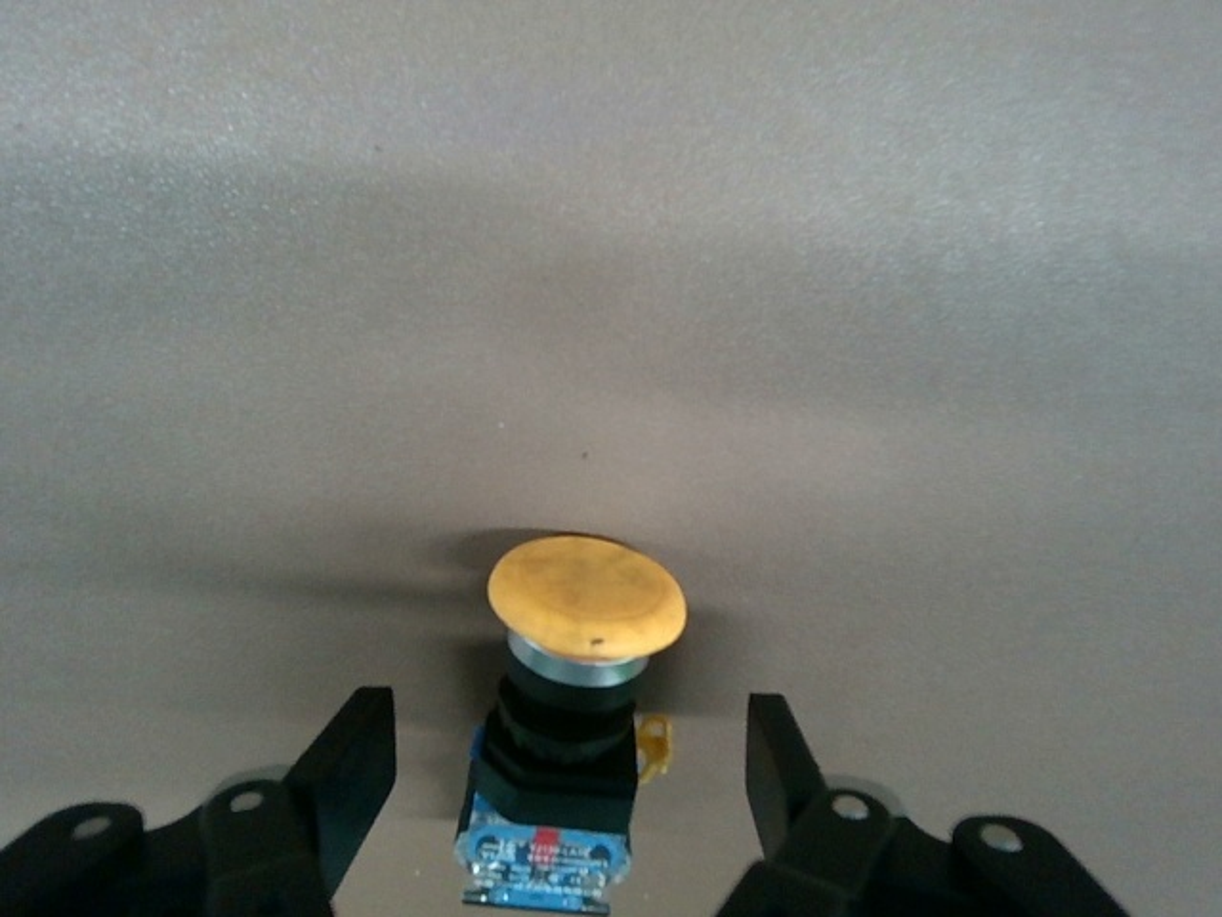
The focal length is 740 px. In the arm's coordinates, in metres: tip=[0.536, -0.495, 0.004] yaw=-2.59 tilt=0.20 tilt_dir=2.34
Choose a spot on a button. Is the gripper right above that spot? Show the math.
Button: pixel (575, 734)
Going straight down, the gripper lands at: (570, 746)
Error right in the picture ≈ 0.002 m
Error up in the picture ≈ 0.016 m
Picture right, in the arm's axes = (cos(yaw), sin(yaw)) = (cos(-2.59), sin(-2.59)) = (-0.852, -0.524)
Picture up, in the arm's axes = (-sin(yaw), cos(yaw)) = (0.524, -0.852)
Move = error right · picture right + error up · picture up = 0.002 · (-0.852, -0.524) + 0.016 · (0.524, -0.852) = (0.007, -0.015) m
Target = tip + move = (0.536, -0.495) + (0.007, -0.015) = (0.543, -0.510) m
Distance to move = √(0.007² + (-0.015)²) = 0.017 m
Lined up (within 0.02 m)? 0.017 < 0.02, so yes
